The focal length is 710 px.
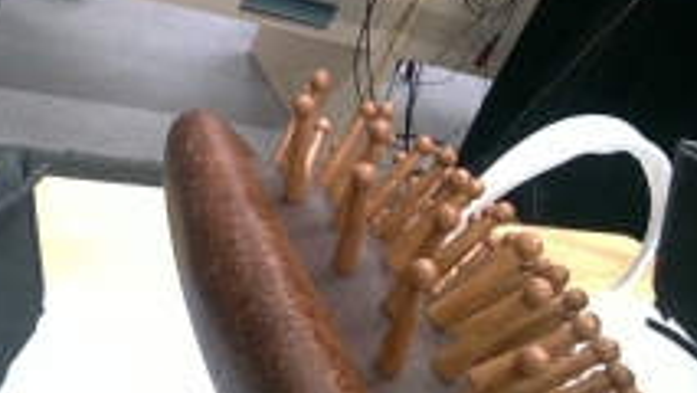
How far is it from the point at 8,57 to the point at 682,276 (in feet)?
5.353

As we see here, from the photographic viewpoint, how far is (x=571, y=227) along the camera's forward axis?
4.949 feet

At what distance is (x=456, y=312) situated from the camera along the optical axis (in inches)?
3.08

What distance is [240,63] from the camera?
1.986 m

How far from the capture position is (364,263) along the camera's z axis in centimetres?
7.8

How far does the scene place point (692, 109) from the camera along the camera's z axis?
1.452 meters

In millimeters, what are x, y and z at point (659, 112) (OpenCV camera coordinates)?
(614, -170, 1471)

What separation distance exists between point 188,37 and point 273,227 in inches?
78.71

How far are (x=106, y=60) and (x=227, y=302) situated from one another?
1723 mm

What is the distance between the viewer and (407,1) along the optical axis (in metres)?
1.524

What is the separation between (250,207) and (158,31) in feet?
6.437

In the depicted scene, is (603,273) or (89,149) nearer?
(603,273)

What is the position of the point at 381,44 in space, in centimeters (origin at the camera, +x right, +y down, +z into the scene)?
(7.0, -33.9, 157.0)

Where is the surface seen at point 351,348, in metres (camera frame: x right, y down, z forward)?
(0.000, 0.014, 0.068)

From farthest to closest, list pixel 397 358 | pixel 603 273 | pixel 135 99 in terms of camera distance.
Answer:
pixel 135 99, pixel 603 273, pixel 397 358

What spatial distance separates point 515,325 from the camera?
0.076 metres

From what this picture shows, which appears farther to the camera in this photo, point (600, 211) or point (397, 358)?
point (600, 211)

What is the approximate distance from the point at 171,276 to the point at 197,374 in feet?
0.165

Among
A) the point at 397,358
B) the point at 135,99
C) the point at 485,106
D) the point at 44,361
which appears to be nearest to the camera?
the point at 397,358

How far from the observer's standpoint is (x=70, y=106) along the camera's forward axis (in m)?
1.447

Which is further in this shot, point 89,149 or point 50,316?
point 89,149

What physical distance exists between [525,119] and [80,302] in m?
1.262

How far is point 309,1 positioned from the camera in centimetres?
144.1
